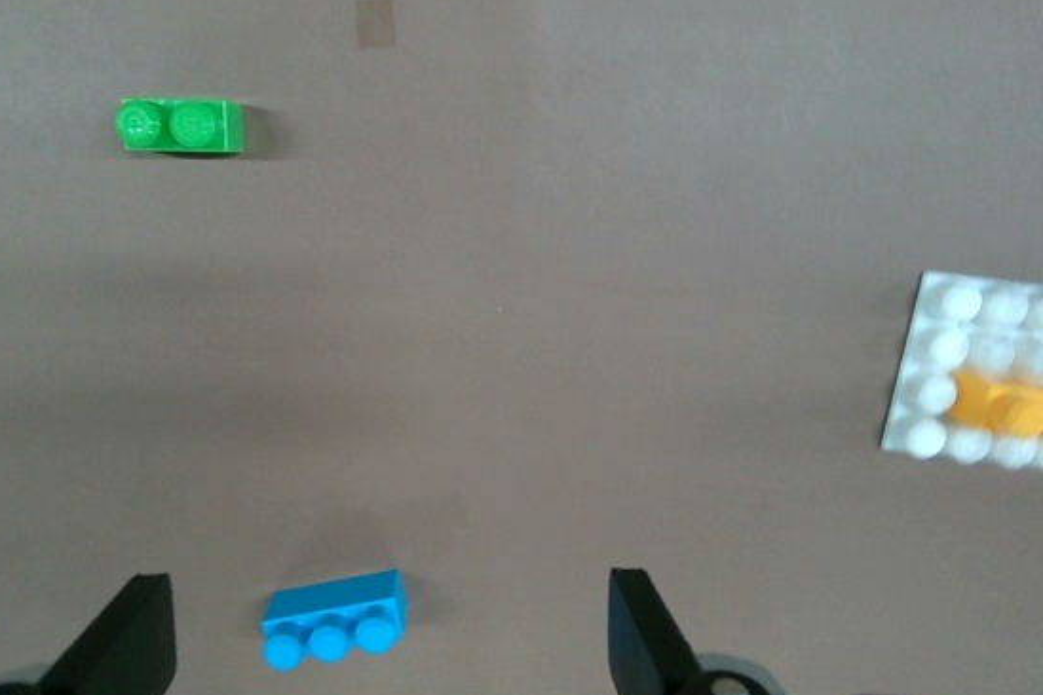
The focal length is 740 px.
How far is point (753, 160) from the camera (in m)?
0.479
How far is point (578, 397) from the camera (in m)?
0.511
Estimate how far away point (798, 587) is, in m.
0.540
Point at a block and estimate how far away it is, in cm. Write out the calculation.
Location: (996, 403)
Endpoints: (991, 434), (1002, 378)
Apparent size = √((1002 − 991)² + (434 − 378)²) = 57 px
Actual size ≈ 3.9 cm
Depth = focal length × actual size / apparent size = 740 × 3.9 / 57 = 50.6 cm
